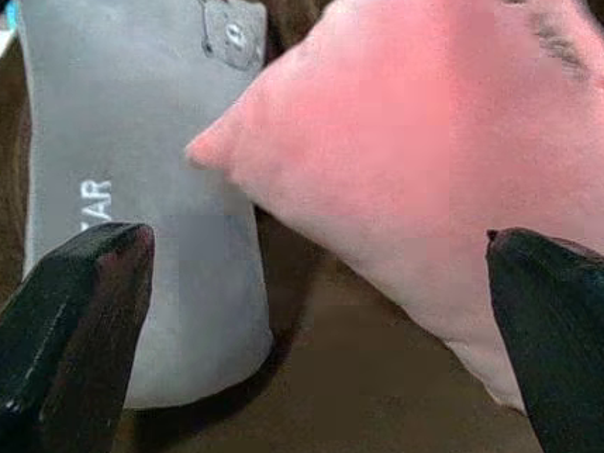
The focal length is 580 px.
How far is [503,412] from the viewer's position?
0.479 metres

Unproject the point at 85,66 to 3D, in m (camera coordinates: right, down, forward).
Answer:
(-0.167, -0.123, 0.427)

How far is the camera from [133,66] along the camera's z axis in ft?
1.432

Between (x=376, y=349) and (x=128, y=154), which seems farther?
(x=376, y=349)

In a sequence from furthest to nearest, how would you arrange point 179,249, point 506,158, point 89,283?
point 179,249
point 506,158
point 89,283

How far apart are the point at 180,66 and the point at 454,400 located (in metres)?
0.357

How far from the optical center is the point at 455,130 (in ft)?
1.169

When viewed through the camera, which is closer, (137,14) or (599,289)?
(599,289)

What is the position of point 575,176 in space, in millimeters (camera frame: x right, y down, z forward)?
(163, -30, 348)

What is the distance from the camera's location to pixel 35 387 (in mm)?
60

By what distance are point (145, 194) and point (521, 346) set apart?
14.58 inches

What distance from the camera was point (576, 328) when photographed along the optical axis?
0.078 metres

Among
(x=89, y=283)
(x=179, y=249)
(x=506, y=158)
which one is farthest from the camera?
(x=179, y=249)

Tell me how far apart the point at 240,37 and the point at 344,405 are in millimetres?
344

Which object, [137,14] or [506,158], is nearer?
[506,158]

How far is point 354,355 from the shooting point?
53.3 centimetres

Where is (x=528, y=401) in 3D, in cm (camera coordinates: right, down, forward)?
(3.4, 2.6, 8.8)

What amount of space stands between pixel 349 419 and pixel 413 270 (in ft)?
0.552

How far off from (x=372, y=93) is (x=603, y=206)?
6.04 inches

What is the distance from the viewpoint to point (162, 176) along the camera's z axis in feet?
1.429

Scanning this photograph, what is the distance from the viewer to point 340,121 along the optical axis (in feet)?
1.198

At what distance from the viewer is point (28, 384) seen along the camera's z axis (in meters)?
0.060

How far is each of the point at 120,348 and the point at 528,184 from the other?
1.042 ft
